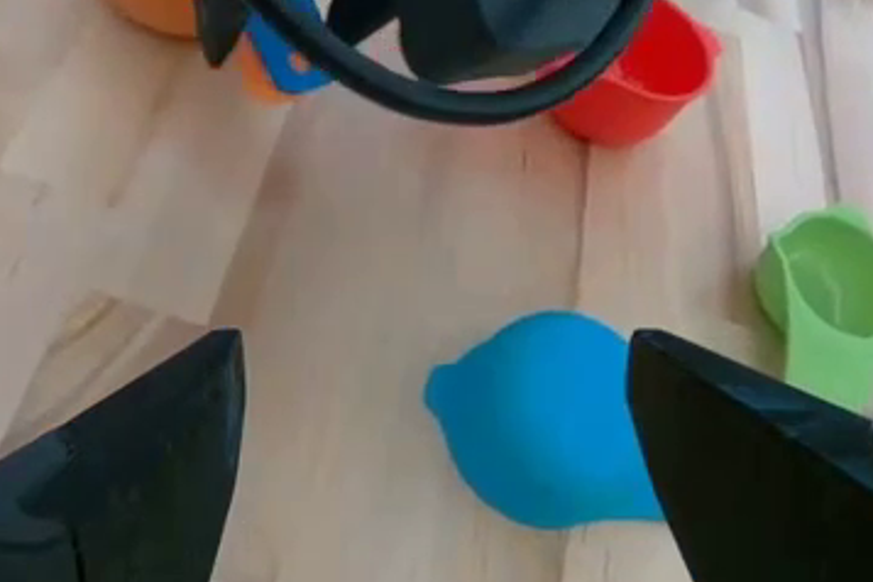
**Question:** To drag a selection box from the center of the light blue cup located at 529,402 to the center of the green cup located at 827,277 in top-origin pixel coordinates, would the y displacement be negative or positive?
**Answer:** Negative

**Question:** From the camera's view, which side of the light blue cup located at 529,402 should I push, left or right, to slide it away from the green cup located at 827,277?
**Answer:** Right

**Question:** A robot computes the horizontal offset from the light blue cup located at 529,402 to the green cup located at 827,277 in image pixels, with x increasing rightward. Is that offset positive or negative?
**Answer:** Positive

